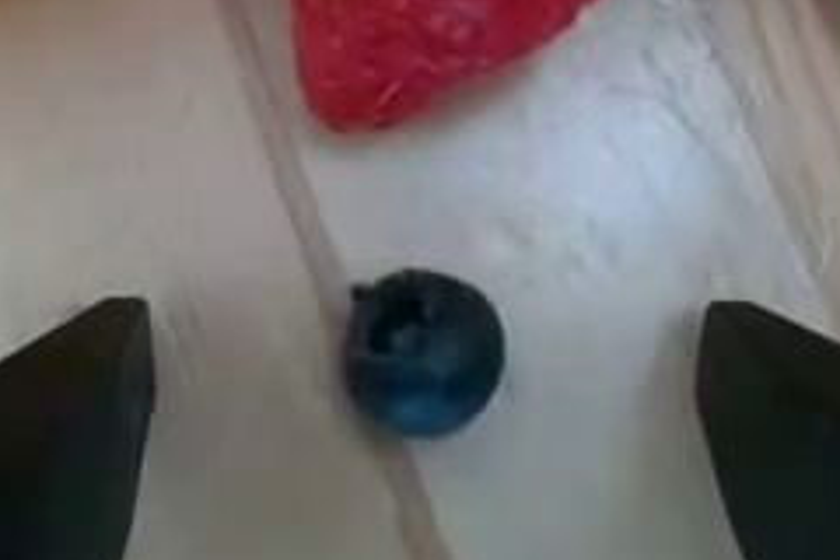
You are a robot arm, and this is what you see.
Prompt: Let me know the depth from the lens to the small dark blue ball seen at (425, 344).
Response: Roughly 10.2 cm.

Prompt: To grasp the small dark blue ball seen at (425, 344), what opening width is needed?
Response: Roughly 1.4 cm.

